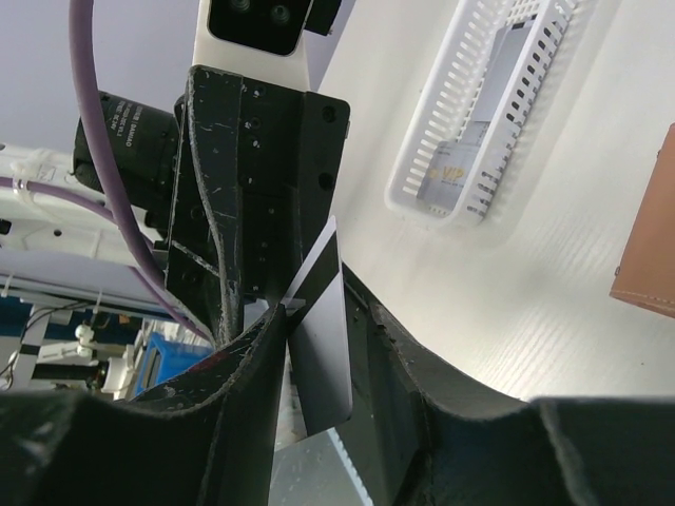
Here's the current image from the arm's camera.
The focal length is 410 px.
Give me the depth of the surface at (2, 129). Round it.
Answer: The camera is 0.62m from the surface at (2, 129).
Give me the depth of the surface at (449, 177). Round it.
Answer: The camera is 0.38m from the surface at (449, 177).
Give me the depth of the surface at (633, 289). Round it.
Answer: The camera is 0.23m from the surface at (633, 289).
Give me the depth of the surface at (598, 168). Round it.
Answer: The camera is 0.28m from the surface at (598, 168).
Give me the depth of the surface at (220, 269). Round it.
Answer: The camera is 0.14m from the surface at (220, 269).
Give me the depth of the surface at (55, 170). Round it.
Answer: The camera is 0.32m from the surface at (55, 170).
